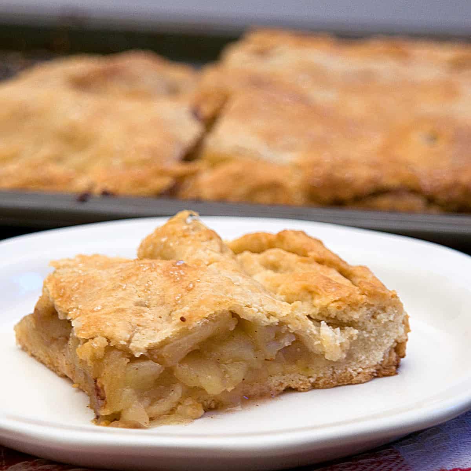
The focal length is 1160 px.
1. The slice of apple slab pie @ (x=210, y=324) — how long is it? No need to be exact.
12 centimeters
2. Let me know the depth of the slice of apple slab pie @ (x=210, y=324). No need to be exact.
33 centimeters
